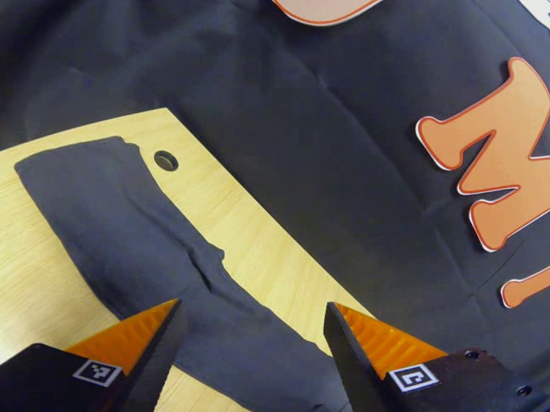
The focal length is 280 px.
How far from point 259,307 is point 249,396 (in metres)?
0.197

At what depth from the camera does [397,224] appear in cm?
58.1

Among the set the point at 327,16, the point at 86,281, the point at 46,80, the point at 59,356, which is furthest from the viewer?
the point at 46,80

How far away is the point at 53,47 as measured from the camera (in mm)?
427

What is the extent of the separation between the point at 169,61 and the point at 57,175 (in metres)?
0.472

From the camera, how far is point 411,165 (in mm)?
496

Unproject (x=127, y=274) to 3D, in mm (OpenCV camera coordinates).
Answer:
(-207, 113, 333)

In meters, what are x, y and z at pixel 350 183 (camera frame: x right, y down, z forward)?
(0.167, -0.056, 0.579)

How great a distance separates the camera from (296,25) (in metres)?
0.445

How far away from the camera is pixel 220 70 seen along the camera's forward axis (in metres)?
0.581

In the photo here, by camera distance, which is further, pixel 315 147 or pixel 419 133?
pixel 315 147

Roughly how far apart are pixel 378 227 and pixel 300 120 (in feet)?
1.083

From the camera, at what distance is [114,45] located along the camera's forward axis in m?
0.513

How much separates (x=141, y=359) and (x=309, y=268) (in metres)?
0.658

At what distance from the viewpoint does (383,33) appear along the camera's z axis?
37.8 centimetres

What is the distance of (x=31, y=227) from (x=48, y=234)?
0.092 feet

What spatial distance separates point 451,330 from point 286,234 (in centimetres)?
59.7

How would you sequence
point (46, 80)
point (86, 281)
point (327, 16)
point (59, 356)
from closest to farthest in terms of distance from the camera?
point (59, 356), point (86, 281), point (327, 16), point (46, 80)

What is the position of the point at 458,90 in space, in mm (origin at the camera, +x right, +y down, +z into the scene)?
(343, -234, 373)

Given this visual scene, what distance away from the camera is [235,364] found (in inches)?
13.89

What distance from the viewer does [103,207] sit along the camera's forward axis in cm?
36.2

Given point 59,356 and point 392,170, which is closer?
point 59,356

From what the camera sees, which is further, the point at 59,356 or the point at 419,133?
the point at 419,133
